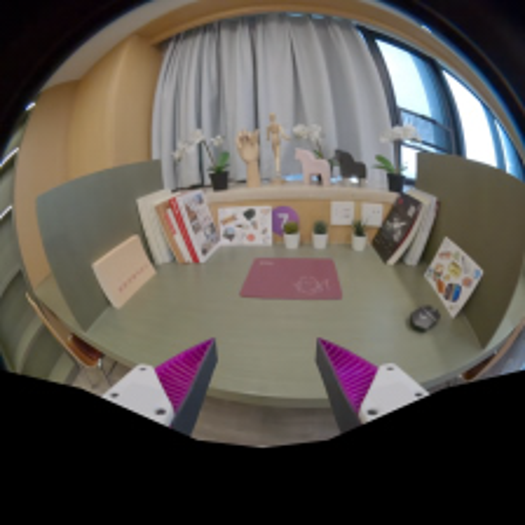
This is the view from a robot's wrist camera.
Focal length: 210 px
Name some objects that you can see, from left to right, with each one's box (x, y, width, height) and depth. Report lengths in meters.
- book: [91, 234, 64, 75]; 0.538 m
- book: [136, 190, 37, 75]; 0.686 m
- book: [155, 199, 37, 63]; 0.647 m
- book: [171, 190, 49, 72]; 0.701 m
- white orchid plant: [173, 129, 57, 44]; 0.768 m
- book: [218, 206, 54, 40]; 0.791 m
- wooden hand model: [237, 129, 23, 59]; 0.692 m
- maroon desk mat: [241, 258, 101, 42]; 0.587 m
- wooden mannequin figure: [267, 112, 24, 61]; 0.755 m
- small potted plant: [284, 220, 16, 28]; 0.739 m
- white orchid plant: [293, 124, 45, 42]; 0.726 m
- pink horse figurine: [295, 148, 35, 37]; 0.723 m
- small potted plant: [312, 220, 16, 28]; 0.704 m
- small potted plant: [352, 220, 16, 31]; 0.668 m
- book: [373, 195, 49, 70]; 0.569 m
- white orchid plant: [375, 124, 47, 49]; 0.483 m
- book: [403, 188, 35, 77]; 0.554 m
- black computer mouse: [410, 305, 31, 28]; 0.337 m

